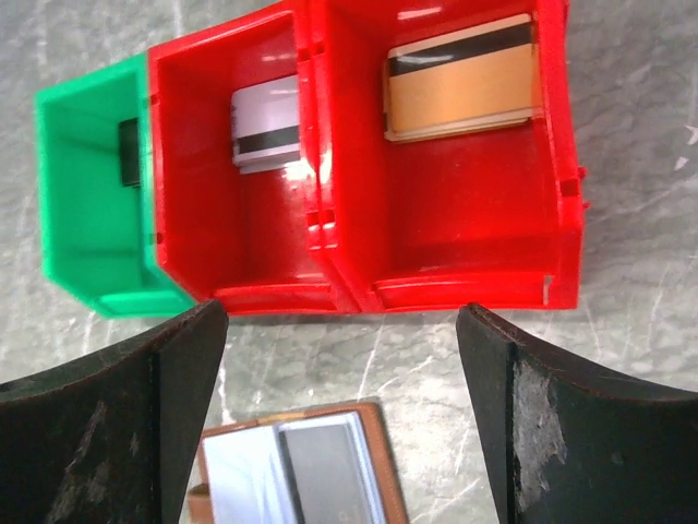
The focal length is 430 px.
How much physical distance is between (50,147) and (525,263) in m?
0.352

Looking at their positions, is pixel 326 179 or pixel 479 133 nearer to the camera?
pixel 326 179

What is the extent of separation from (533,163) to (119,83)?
0.285 metres

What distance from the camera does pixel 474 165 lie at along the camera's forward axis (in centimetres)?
27.0

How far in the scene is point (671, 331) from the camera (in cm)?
22.9

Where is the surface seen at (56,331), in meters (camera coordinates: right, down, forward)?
(-0.313, 0.075, 0.441)

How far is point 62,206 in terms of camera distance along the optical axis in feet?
1.079

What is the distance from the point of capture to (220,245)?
1.023 feet

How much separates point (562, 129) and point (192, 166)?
228mm

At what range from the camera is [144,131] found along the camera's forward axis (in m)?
0.276

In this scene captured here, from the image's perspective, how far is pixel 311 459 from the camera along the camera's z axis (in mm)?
304

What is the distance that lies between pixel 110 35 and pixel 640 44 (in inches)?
17.32

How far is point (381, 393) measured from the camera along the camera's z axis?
296 millimetres

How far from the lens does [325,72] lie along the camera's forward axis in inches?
8.74

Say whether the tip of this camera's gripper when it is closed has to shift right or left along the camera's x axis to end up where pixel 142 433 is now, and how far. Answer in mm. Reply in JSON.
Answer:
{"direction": "left", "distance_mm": 44}

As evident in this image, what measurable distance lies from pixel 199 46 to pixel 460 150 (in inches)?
6.92

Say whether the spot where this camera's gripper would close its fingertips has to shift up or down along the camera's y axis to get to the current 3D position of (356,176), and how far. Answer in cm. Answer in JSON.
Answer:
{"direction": "up", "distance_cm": 6.3}

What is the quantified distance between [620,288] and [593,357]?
0.137ft

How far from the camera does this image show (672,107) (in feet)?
0.750

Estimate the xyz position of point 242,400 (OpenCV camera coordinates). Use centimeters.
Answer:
(-9.2, 11.4, 34.4)

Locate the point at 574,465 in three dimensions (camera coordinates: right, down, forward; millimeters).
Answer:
(36, 34, 71)

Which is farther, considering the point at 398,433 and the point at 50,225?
the point at 50,225

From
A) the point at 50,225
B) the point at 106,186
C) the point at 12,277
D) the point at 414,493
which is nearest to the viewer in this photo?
the point at 414,493

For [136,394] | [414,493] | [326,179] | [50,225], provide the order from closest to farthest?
[136,394] → [326,179] → [414,493] → [50,225]

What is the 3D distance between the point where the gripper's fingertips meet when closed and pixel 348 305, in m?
0.112

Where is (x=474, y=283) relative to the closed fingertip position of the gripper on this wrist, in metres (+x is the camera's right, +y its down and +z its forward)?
(0.065, -0.004, 0.076)

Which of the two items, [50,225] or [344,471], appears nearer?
[344,471]
